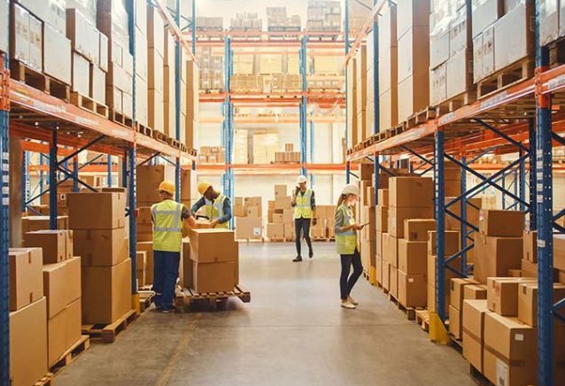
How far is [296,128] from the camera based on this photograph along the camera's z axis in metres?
21.3

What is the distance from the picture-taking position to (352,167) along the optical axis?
753 inches

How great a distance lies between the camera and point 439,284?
6147 millimetres

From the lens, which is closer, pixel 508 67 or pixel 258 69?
pixel 508 67

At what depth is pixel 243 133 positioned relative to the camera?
59.1 feet

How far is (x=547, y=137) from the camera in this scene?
3.88m

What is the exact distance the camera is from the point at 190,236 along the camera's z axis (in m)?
7.98

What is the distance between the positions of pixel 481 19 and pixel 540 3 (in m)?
1.11

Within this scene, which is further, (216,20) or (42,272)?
(216,20)

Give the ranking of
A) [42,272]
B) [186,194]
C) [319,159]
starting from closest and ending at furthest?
1. [42,272]
2. [186,194]
3. [319,159]

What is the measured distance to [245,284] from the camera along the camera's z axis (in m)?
9.69

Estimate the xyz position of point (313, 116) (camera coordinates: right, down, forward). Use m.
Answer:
(1.16, -2.91, 20.22)

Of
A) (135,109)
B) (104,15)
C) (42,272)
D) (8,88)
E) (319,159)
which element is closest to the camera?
(8,88)

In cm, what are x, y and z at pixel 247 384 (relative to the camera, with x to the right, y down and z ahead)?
(-31, 172, 479)

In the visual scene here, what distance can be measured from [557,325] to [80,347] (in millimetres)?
4590

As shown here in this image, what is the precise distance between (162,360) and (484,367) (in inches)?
122

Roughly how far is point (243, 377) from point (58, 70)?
3.35m

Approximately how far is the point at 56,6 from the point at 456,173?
21.0 feet

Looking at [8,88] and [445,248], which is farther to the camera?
[445,248]

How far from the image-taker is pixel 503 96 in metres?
4.42

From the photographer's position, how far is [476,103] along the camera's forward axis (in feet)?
16.4

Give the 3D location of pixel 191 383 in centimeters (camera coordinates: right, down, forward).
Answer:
(-82, 172, 480)

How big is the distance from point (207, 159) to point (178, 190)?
6856mm
